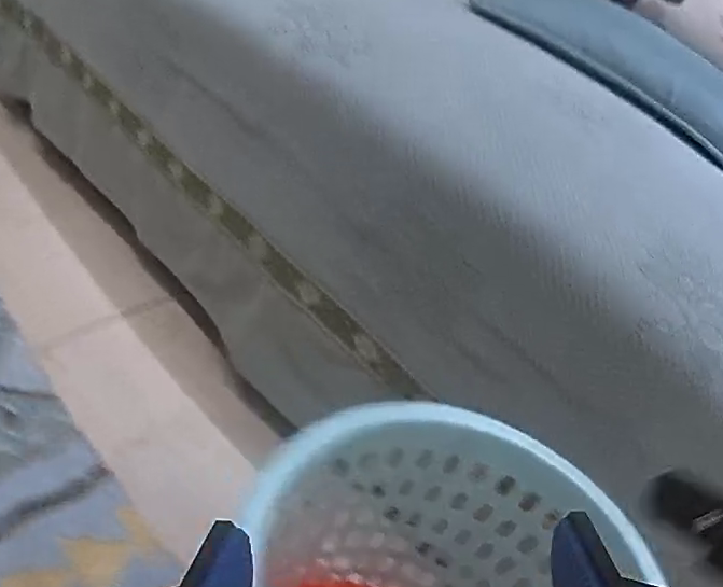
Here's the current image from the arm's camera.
Q: Of pixel 160,148 and pixel 250,55, which sits deeper in the scene? Tell me briefly.
A: The more distant is pixel 160,148.
Q: Find the distance between pixel 16,214 and the camera. Use centimetres. Roughly is fine. Tell me briefly.
A: Around 91 cm.
Q: Work out how far pixel 14,427 is from the camera's viewpoint. Use centimetres. Roughly is fine. Tell me briefly.
A: I'd say 23 cm.
Q: I'd like the distance from the camera to pixel 430,213. Use centimetres. Roughly is fine. Tell me briefly.
A: 55 cm from the camera.
Q: nearer the camera? pixel 630,288 or pixel 698,195
Tell me briefly.
A: Pixel 630,288 is closer.
